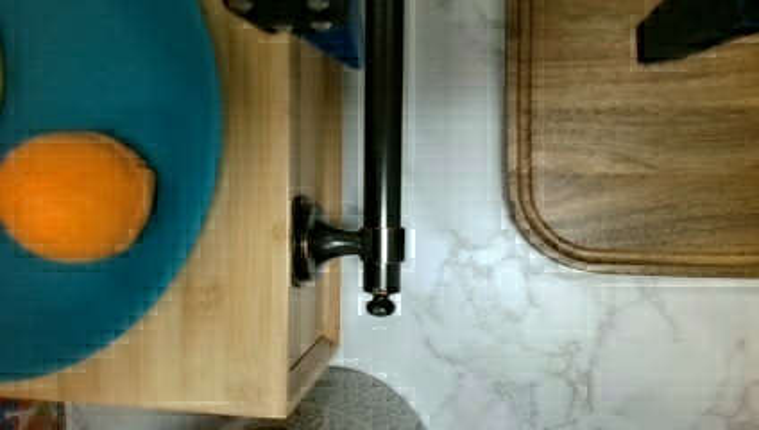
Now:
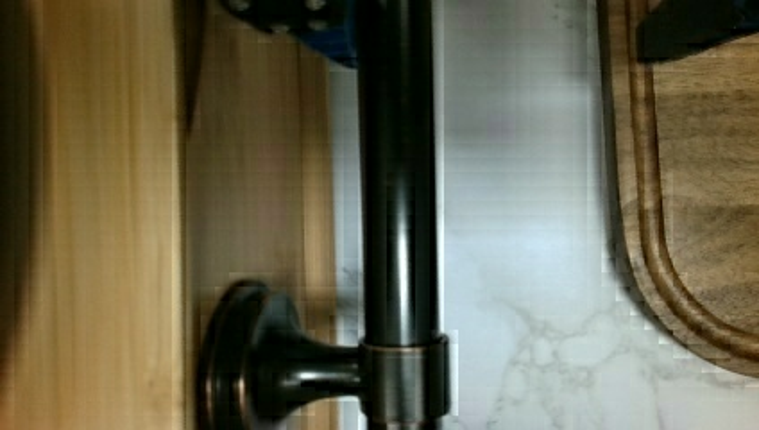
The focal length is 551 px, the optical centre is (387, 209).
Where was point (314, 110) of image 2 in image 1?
[334, 106]
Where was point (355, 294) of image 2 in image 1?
[354, 216]
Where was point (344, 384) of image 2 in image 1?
[353, 247]
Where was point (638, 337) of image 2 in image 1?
[518, 249]
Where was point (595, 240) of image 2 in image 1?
[497, 192]
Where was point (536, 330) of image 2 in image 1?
[460, 244]
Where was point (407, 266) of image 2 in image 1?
[386, 189]
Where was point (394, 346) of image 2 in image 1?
[378, 227]
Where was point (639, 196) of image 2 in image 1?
[518, 166]
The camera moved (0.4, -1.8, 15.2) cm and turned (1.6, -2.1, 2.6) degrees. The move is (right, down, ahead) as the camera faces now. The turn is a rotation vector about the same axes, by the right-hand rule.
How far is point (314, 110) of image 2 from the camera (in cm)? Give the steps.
Same point in image 1: (334, 106)
Lens distortion: small
Without the rotation = (334, 106) rotated by (-1.6, 2.1, -2.6) degrees = (350, 124)
Disparity in x = 350 - 314 = 36 px
Pixels from centre = 350 - 387 = -37 px
Depth = (focal length * move right - pixels from centre * move ahead) / disparity = (551 * 0.4 - (-37) * 15.2) / 36 = (220.4 - (-562.4)) / 36 = 782.8 / 36 = 21.7 cm
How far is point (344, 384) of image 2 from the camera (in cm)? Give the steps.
Same point in image 1: (353, 247)
Lens distortion: small
Without the rotation = (353, 247) rotated by (-1.6, 2.1, -2.6) degrees = (375, 263)
Disparity in y = 263 - 384 = -121 px
Pixels from centre = 263 - 209 = 54 px
Depth = (focal length * move down - pixels from centre * move ahead) / disparity = (551 * (-1.8) - 54 * 15.2) / (-121) = (-991.8 - 820.8) / (-121) = -1812.6 / (-121) = 15.0 cm
